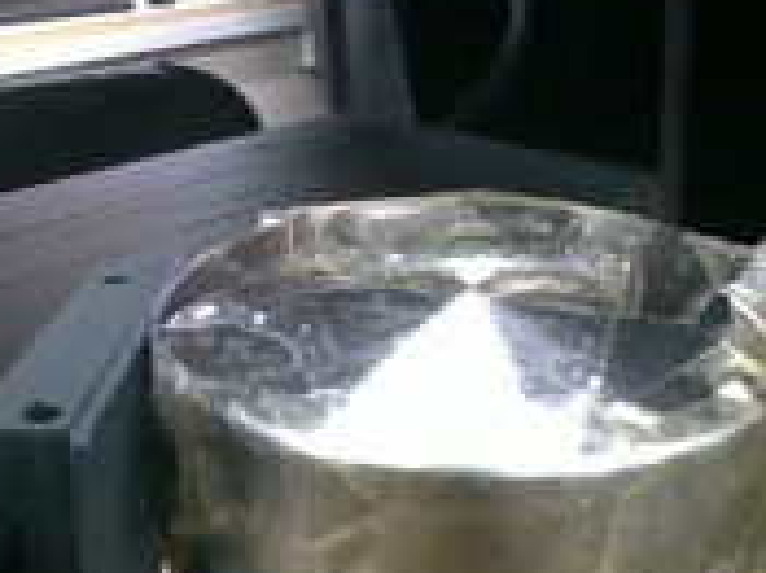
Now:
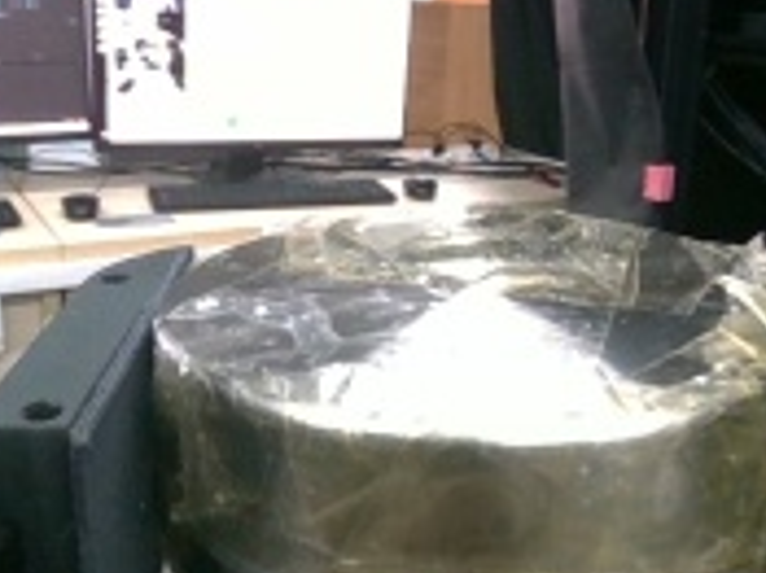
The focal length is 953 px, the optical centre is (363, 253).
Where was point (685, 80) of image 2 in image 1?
out of view
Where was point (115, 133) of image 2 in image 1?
out of view
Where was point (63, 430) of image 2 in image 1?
on the gripper
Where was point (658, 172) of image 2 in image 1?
out of view
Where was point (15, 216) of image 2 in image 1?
out of view
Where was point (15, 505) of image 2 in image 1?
on the gripper
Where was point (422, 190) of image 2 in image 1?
out of view
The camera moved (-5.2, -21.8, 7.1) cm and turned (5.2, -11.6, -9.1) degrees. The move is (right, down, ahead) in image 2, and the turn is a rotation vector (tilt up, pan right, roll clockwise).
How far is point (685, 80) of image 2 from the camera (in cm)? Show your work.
Match in image 1: out of view, so can't triangulate
Depth ≈ 136.5 cm
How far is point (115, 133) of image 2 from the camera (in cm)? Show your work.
Match in image 1: out of view, so can't triangulate
Depth ≈ 165.8 cm
